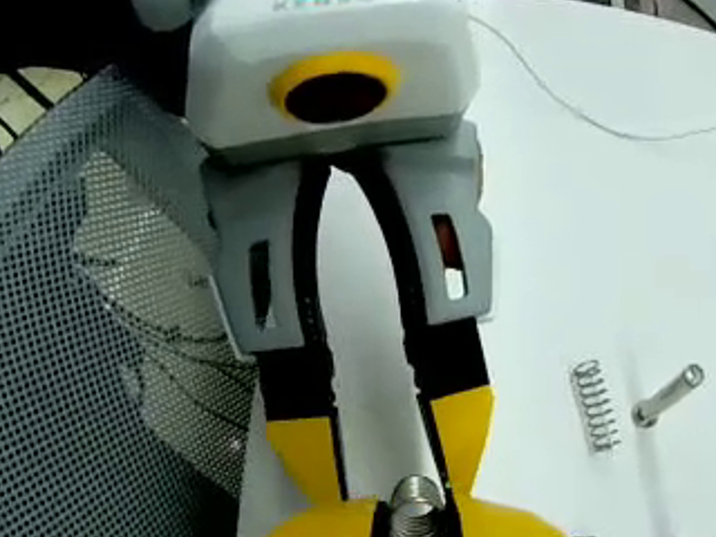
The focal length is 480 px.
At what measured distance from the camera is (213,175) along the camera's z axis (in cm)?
14.1

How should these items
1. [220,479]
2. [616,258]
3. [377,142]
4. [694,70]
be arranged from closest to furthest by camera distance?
[377,142] < [220,479] < [616,258] < [694,70]

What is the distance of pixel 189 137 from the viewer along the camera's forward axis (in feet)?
0.84

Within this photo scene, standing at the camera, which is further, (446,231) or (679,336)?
(679,336)

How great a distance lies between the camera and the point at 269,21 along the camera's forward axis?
0.08 metres

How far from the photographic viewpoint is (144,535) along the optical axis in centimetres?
19.0

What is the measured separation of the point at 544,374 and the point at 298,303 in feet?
0.56

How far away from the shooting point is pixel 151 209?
240mm

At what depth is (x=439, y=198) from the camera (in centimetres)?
14.3

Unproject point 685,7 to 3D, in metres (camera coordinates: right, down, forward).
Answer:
(2.445, -2.067, 2.582)

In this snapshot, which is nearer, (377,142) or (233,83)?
(233,83)

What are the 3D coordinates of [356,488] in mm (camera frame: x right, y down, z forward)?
(-3, 110, 219)

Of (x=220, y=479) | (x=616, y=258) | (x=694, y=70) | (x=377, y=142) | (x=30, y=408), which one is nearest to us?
(x=377, y=142)

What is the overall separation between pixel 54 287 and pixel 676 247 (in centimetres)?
39.7

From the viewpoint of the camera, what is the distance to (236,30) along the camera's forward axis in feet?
0.26

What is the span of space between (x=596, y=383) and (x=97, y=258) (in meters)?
0.28

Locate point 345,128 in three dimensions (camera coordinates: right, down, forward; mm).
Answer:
(-4, -38, 124)

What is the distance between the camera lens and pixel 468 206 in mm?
143

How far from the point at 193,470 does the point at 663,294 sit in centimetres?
31.7

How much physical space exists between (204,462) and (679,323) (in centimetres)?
30.9

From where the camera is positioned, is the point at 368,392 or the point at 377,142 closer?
the point at 377,142

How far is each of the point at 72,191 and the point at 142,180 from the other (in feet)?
0.14

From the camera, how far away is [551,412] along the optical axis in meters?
0.23
